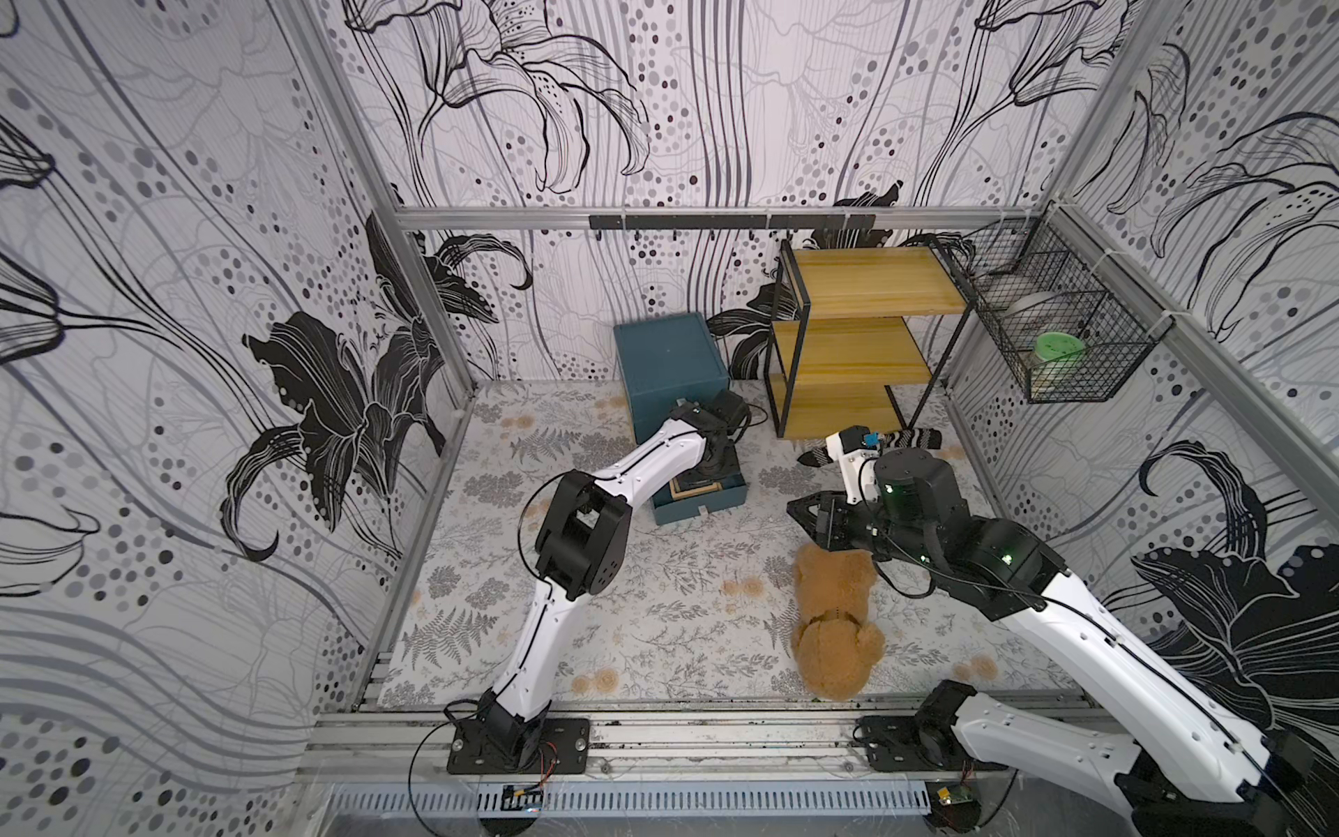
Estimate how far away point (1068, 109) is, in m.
0.823
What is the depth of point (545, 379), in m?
1.267
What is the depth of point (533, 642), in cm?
62.3
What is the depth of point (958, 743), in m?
0.633
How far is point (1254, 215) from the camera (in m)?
0.613
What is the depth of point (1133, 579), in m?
0.768
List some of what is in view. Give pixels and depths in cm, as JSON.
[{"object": "white bowl in basket", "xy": [1046, 312], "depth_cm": 80.5}, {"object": "wooden black-framed shelf rack", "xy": [831, 363], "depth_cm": 101.6}, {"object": "brown teddy bear plush", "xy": [836, 644], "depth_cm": 75.6}, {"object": "green lidded cup", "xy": [1051, 346], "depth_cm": 80.9}, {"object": "aluminium base rail", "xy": [346, 743], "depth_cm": 77.2}]
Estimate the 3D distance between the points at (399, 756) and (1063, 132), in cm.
145.0
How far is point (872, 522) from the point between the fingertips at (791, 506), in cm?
13.8
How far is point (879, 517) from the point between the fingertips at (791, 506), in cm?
14.5
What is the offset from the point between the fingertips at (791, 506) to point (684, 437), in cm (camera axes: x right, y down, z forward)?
-14.5, -9.3, 0.6
